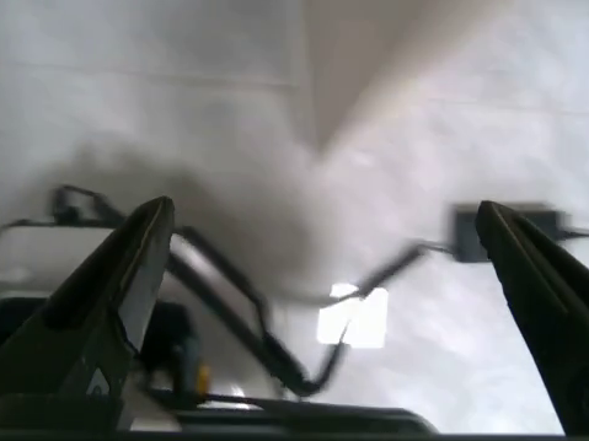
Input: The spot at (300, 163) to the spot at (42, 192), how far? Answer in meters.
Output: Roughly 0.492 m in a straight line.
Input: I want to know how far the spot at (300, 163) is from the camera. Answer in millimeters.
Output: 755 mm or so.
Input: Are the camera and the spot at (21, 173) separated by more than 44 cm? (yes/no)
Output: yes
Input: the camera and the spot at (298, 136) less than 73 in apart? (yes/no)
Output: yes
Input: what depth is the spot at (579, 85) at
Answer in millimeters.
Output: Its depth is about 794 mm.
